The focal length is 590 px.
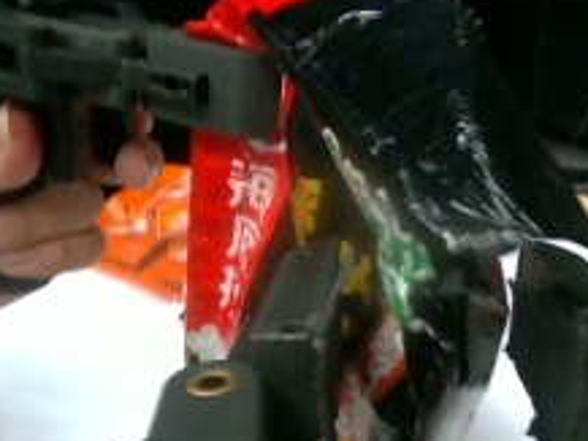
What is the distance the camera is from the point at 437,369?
104 millimetres

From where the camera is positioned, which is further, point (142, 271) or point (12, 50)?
point (142, 271)

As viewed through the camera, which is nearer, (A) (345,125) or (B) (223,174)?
(A) (345,125)

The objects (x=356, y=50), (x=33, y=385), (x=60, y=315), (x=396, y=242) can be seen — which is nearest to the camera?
(x=396, y=242)

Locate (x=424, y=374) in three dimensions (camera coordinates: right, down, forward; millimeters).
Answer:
(24, 29, 105)

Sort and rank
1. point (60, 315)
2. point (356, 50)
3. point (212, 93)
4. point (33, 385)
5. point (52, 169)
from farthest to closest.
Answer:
point (60, 315) → point (33, 385) → point (52, 169) → point (212, 93) → point (356, 50)

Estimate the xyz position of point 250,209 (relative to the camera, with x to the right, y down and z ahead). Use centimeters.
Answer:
(-1.2, -0.3, 17.8)

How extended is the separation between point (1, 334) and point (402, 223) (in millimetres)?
481

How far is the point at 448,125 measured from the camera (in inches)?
4.54

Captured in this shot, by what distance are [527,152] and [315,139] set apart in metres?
0.05

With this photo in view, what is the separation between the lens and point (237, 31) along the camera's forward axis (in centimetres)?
16.5

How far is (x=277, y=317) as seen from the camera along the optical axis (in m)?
0.08

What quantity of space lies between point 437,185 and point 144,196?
527 millimetres

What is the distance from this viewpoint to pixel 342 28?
136mm

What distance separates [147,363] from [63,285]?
147 millimetres

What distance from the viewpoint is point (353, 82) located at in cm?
12.6

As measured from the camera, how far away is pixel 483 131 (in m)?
0.11

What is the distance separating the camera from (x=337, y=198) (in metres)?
0.14

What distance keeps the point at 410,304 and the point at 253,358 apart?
1.62 inches

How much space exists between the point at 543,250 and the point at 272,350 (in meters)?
0.04

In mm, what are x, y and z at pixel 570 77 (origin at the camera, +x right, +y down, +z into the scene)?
(700, -366, 1441)

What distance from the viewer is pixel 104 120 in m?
0.21

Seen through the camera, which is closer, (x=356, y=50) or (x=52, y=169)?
(x=356, y=50)
